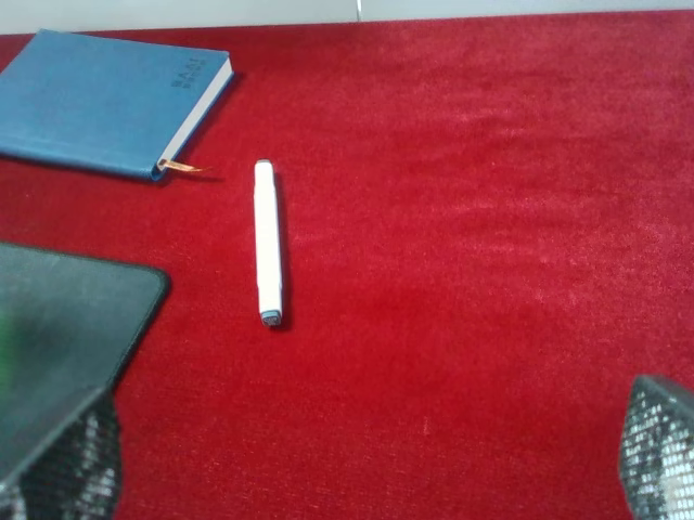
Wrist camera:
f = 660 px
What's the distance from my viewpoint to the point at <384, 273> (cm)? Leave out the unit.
45.8
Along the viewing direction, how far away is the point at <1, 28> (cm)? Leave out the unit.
70.5
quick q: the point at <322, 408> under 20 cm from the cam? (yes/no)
No
